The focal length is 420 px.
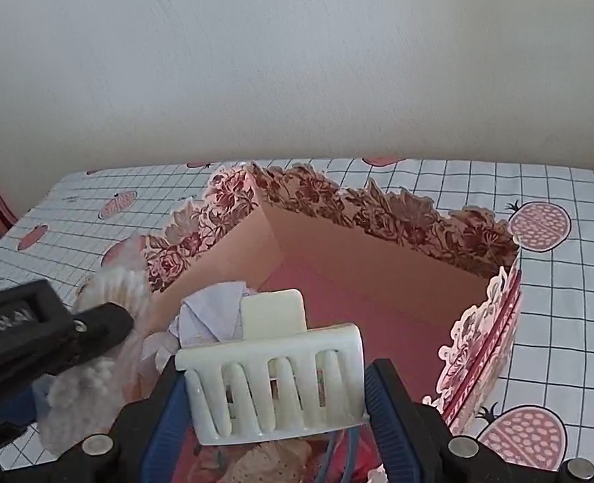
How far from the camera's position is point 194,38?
544 mm

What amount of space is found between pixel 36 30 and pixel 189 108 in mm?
415

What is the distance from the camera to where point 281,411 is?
11.0 centimetres

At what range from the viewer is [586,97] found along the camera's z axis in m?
0.366

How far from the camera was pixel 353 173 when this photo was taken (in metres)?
0.484

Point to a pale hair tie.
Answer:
(262, 477)

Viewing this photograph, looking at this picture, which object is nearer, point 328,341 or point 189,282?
point 328,341

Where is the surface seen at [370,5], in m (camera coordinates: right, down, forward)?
(0.086, -0.269, 0.417)

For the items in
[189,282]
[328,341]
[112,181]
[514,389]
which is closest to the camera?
[328,341]

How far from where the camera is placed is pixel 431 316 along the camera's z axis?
0.959 feet

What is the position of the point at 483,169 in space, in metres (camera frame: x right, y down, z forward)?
(0.207, -0.081, 0.426)

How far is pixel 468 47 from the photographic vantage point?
1.318ft

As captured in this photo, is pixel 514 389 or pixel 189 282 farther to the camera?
pixel 189 282

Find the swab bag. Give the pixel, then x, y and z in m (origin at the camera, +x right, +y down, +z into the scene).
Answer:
(86,389), at (-0.084, 0.059, 0.145)

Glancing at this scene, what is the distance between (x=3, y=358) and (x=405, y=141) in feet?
1.682

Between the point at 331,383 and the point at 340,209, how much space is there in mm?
195

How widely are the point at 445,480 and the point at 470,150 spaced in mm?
488

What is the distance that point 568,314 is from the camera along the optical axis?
271mm

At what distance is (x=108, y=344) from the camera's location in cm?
15.2
